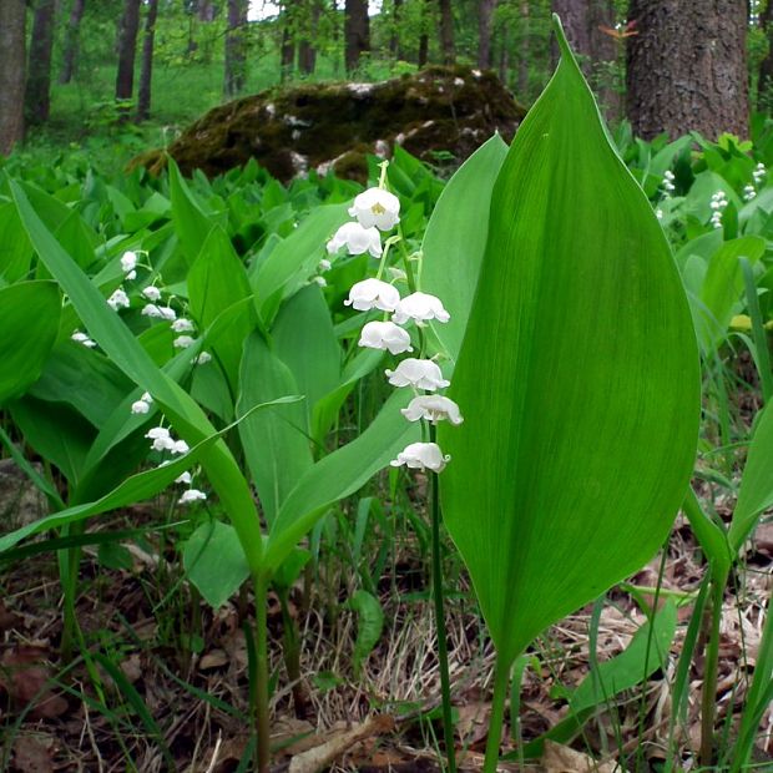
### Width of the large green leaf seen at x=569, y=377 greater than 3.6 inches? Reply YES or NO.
NO.

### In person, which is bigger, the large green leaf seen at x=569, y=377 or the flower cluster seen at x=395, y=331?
large green leaf

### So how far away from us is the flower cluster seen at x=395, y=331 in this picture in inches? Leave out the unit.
13.3

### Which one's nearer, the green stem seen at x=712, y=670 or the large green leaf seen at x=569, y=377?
large green leaf

